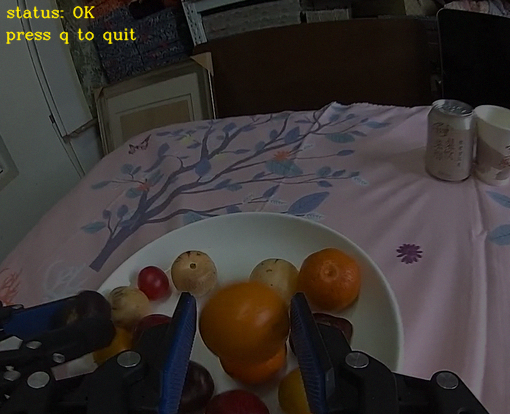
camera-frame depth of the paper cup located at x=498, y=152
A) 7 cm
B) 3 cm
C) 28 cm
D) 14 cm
C
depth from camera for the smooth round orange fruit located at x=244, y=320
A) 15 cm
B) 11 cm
B
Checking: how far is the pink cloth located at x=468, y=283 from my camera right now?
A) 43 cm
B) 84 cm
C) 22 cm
C
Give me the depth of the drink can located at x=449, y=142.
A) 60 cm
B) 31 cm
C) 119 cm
B
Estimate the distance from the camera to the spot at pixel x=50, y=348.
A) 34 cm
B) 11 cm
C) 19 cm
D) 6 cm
B
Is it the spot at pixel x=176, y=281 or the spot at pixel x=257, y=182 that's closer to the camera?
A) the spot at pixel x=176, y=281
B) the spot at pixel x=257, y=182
A
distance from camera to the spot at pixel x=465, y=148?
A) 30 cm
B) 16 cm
A
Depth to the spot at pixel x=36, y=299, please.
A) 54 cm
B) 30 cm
B
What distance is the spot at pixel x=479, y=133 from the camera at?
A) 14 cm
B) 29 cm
B
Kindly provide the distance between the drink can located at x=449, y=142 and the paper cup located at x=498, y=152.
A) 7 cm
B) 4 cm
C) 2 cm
A
